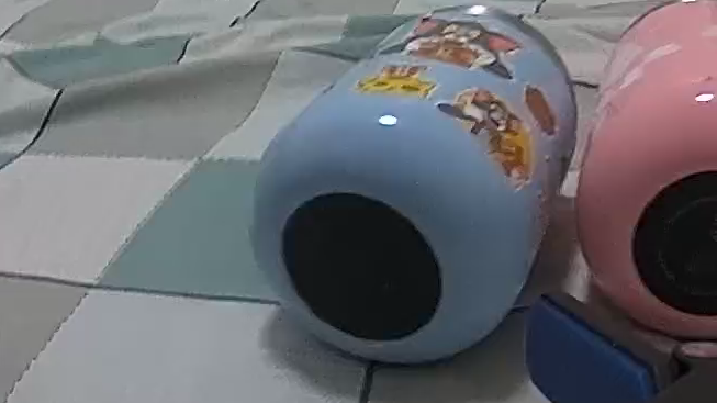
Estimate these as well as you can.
### Suppose the blue cartoon cup at (415, 191) stays put and the pink cup at (706, 169) is blown away from it. Would the pink cup at (706, 169) drift to the right in the photo?
Yes.

### If the gripper were directly over the blue cartoon cup at (415, 191) but should be over the pink cup at (706, 169), which way should it shift to correct the error, right or left?
Right.

